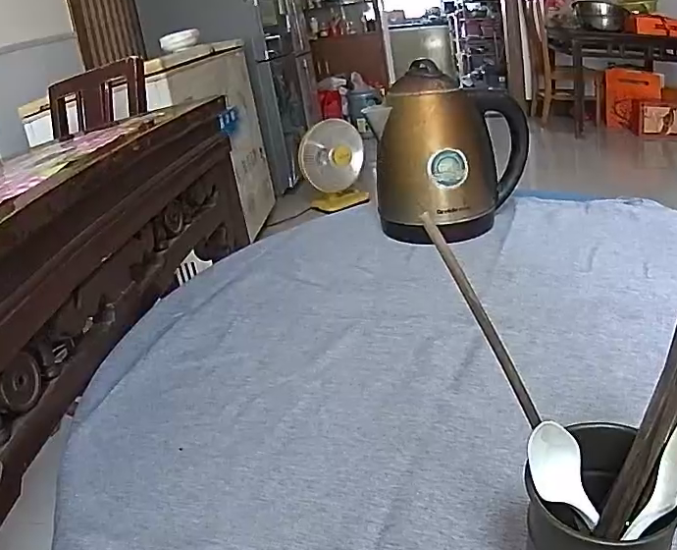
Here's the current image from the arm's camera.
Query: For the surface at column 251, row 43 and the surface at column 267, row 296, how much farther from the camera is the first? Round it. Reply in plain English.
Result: Just about 86 inches.
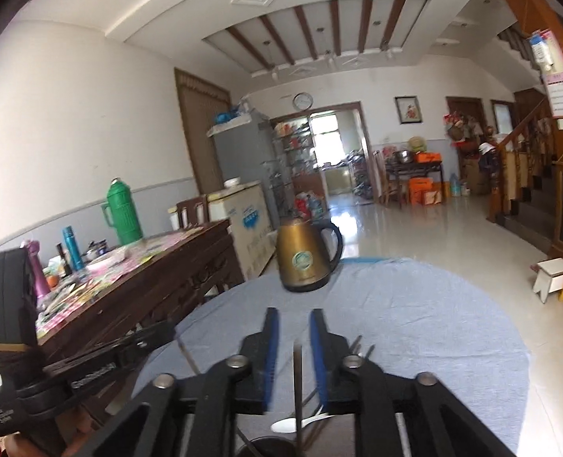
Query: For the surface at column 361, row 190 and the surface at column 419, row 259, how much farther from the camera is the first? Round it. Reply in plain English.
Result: Just about 112 inches.
